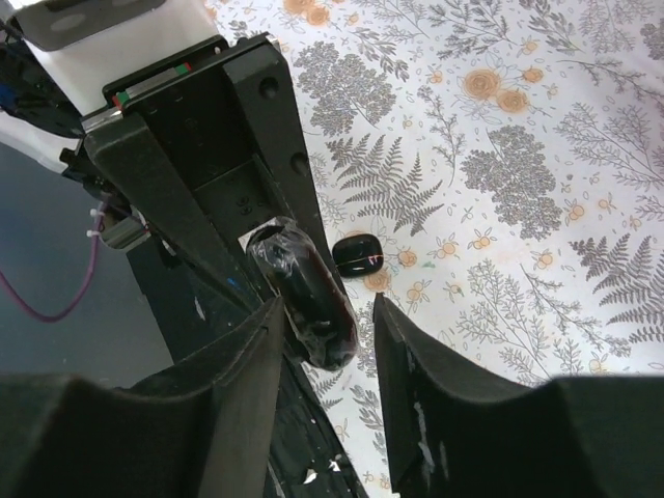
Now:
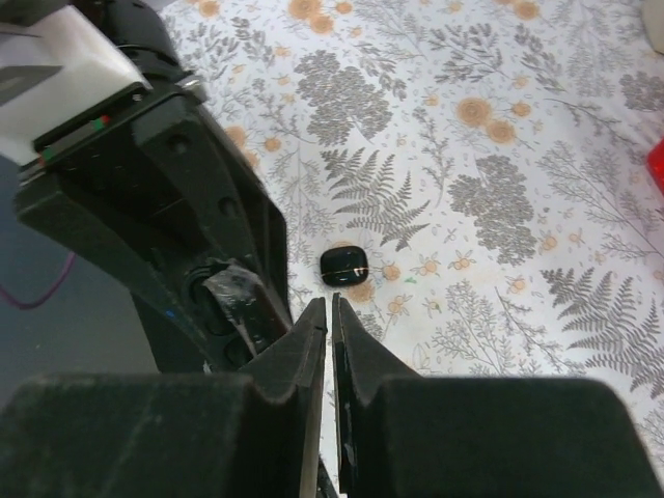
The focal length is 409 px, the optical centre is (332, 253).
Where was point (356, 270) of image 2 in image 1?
[370, 258]
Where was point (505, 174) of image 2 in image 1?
[521, 145]
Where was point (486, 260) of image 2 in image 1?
[508, 237]
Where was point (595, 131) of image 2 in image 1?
[616, 88]
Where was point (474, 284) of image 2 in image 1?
[497, 263]
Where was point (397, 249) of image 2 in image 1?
[412, 233]
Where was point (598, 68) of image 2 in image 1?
[614, 22]
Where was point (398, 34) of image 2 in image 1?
[396, 15]
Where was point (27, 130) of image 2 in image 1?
moved
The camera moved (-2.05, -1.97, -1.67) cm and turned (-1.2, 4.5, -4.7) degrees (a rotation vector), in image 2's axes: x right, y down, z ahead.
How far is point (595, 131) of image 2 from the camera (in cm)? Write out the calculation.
In image 1: (616, 88)
Lens distortion: small
With the camera's turn undone = (616, 88) rotated by (1.2, -4.5, 4.7) degrees = (585, 108)
Disparity in y = 108 - 131 = -23 px
Pixels from centre = 108 - 253 = -145 px
Depth = (focal length × move down - pixels from centre × move ahead) / disparity = (409 × (-1.97) - (-145) × (-1.67)) / (-23) = (-805.73 - 242.15) / (-23) = -1047.88 / (-23) = 45.6 cm
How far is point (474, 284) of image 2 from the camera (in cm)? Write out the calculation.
In image 1: (497, 263)
Lens distortion: small
With the camera's turn undone = (497, 263) rotated by (1.2, -4.5, 4.7) degrees = (460, 266)
Disparity in y = 266 - 284 = -18 px
Pixels from centre = 266 - 253 = 13 px
Depth = (focal length × move down - pixels from centre × move ahead) / disparity = (409 × (-1.97) - 13 × (-1.67)) / (-18) = (-805.73 - (-21.71)) / (-18) = -784.02 / (-18) = 43.6 cm
